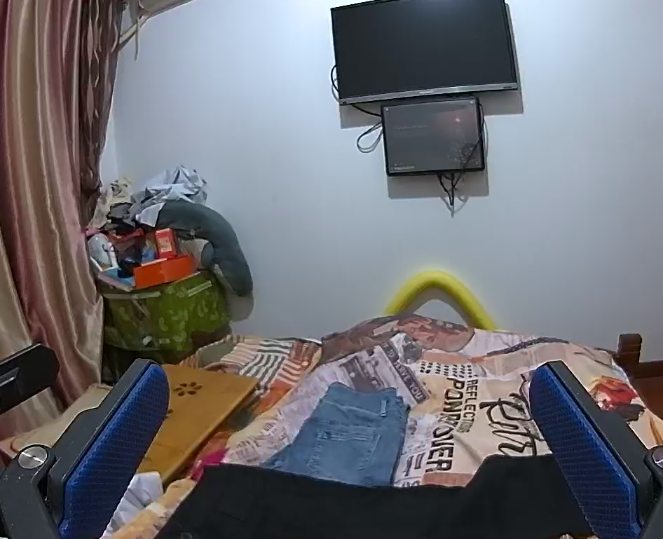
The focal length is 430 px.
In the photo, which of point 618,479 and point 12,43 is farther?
point 12,43

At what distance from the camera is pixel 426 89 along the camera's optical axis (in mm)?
1546

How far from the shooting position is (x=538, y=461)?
1.753 feet

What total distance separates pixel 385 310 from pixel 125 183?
149.6 cm

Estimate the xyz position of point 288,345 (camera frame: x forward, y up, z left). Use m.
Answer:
(1.364, -0.242, 0.138)

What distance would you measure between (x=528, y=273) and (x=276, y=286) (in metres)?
1.128

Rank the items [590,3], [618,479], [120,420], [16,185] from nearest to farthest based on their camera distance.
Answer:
[618,479] < [120,420] < [590,3] < [16,185]

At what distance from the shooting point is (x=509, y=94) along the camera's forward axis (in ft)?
4.944

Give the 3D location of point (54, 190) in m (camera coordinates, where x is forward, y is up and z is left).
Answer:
(1.625, 0.337, 1.243)

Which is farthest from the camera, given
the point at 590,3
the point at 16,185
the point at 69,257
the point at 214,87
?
the point at 214,87

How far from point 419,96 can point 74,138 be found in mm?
1642

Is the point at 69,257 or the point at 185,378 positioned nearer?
the point at 185,378

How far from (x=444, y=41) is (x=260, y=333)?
1575mm

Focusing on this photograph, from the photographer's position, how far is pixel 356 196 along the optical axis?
1805 mm

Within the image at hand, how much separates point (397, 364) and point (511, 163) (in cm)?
105.1

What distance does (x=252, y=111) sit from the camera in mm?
1863

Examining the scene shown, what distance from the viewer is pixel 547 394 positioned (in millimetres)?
103

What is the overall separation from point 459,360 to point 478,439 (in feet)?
0.995

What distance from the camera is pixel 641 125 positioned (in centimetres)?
135.2

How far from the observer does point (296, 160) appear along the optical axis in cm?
185.1

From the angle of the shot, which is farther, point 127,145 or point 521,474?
point 127,145

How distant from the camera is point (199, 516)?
0.522 meters

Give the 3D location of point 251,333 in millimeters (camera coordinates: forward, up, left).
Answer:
(2121, -323, 401)
